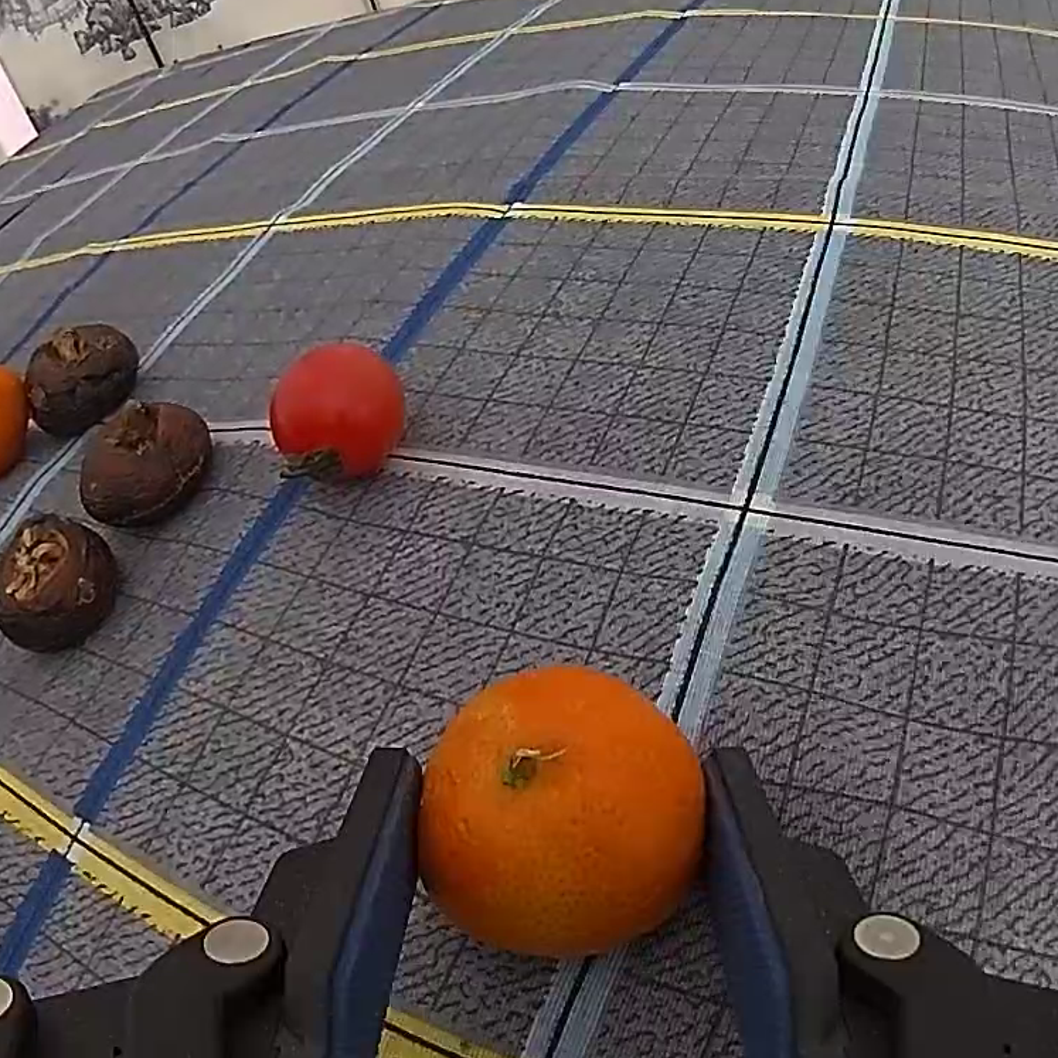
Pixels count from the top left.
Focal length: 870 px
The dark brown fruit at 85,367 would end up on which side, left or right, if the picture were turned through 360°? left
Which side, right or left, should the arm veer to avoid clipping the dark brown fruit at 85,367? right
